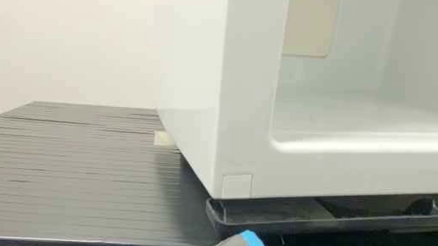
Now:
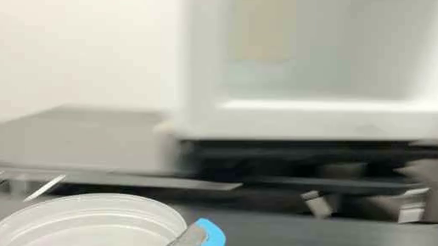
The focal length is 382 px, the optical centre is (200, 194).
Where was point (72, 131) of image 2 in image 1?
[43, 152]
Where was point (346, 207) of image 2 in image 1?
out of view
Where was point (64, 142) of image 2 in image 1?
[31, 176]
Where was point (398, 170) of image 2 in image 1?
out of view
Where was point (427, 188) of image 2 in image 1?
out of view
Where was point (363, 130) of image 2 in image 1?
out of view
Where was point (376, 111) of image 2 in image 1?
out of view
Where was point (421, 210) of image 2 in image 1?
out of view
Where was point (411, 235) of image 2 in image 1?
out of view
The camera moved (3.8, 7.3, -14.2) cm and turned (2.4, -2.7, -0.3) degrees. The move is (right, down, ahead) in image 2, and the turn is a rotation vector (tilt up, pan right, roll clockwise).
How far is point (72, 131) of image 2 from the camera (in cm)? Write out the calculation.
In image 1: (43, 152)
Lens distortion: small
Without the rotation = (43, 152) rotated by (-2.4, 2.7, 0.3) degrees = (64, 168)
Disparity in y = 168 - 131 = 37 px
Pixels from centre = 168 - 194 = -26 px
Depth = (focal length * move down - pixels from centre * move ahead) / disparity = (382 * 7.3 - (-26) * (-14.2)) / 37 = (2788.6 - 369.2) / 37 = 2419.4 / 37 = 65.4 cm
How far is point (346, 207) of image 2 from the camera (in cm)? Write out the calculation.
In image 1: out of view, so can't triangulate
Depth ~ 43.3 cm
